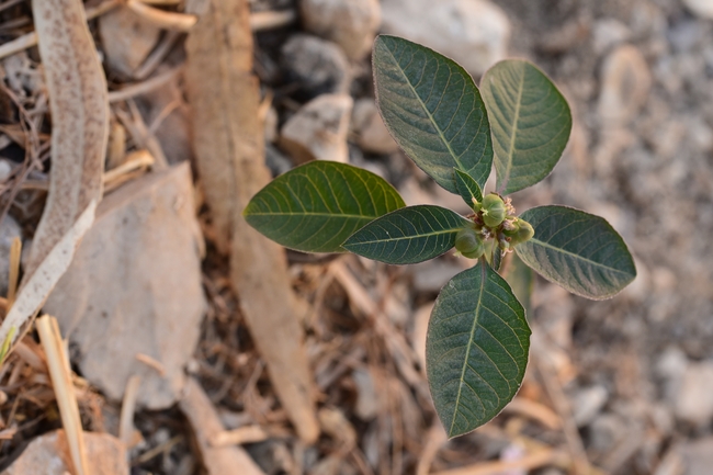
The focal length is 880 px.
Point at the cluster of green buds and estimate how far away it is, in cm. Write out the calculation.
Position in the image: (493, 227)
Endpoints: (455, 244), (521, 218)
Span in the image = √((521 − 455)² + (244 − 218)²) = 71 px
Physical span ≈ 1.5 cm
Depth = focal length × physical span ÷ span in the image = 880 × 1.5 ÷ 71 = 18.6 cm
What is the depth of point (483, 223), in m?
0.19
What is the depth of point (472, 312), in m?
0.19
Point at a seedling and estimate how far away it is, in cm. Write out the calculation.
Position in the image: (428, 233)
Endpoints: (382, 38), (520, 384)
Span in the image = √((520 − 382)² + (384 − 38)²) = 373 px
Physical span ≈ 8.1 cm
Depth = focal length × physical span ÷ span in the image = 880 × 8.1 ÷ 373 = 19.1 cm
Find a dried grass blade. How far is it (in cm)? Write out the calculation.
Position in the image: (13, 270)
Endpoints: (10, 307), (17, 237)
Span in the image = √((17 − 10)² + (307 − 237)²) = 70 px
Physical span ≈ 1.7 cm
Depth = focal length × physical span ÷ span in the image = 880 × 1.7 ÷ 70 = 21.4 cm
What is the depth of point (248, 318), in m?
0.26
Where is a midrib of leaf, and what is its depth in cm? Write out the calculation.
Position in the image: (468, 346)
Endpoints: (449, 436), (486, 264)
Span in the image = √((486 − 449)² + (436 − 264)²) = 176 px
Physical span ≈ 3.7 cm
Depth = focal length × physical span ÷ span in the image = 880 × 3.7 ÷ 176 = 18.5 cm
